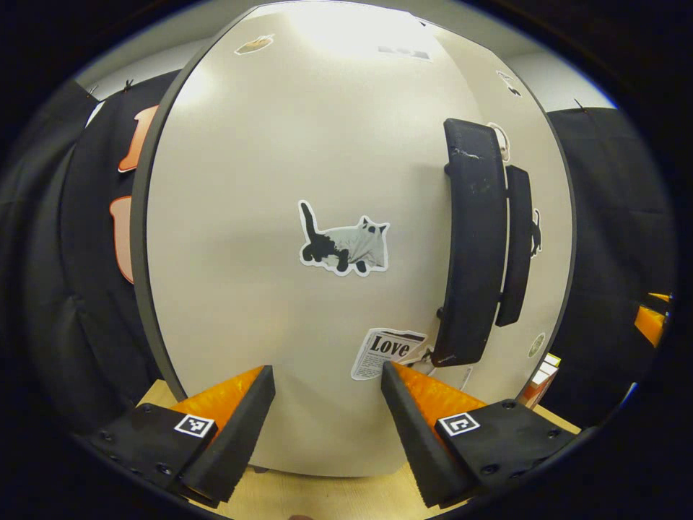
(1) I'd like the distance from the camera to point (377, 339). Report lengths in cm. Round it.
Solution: 15 centimetres.
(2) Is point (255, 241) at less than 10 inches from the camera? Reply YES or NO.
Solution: YES.
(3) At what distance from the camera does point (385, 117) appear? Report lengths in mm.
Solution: 124 millimetres.
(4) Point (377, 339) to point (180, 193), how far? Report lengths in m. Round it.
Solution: 0.18 metres.
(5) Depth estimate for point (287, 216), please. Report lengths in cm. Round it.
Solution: 13 centimetres.
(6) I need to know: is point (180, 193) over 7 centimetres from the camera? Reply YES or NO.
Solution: YES.
